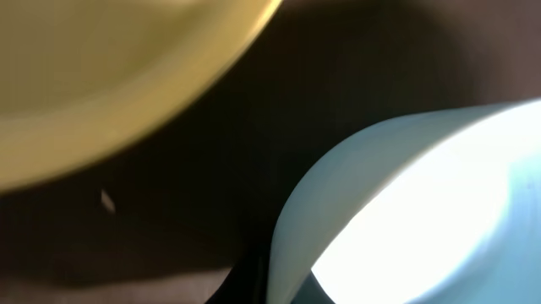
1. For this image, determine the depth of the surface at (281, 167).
That's 0.089 metres.
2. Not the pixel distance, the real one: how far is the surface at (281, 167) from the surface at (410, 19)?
roughly 0.060 metres
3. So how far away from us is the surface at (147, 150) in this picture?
Its depth is about 0.080 metres.
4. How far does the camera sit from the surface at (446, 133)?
That's 0.090 metres.
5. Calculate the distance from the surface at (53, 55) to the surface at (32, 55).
Roughly 0.004 metres in a straight line.
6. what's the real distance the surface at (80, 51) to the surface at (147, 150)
Close to 0.032 metres.
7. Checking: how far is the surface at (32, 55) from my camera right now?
0.071 metres.
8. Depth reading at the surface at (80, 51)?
Depth: 0.074 metres.
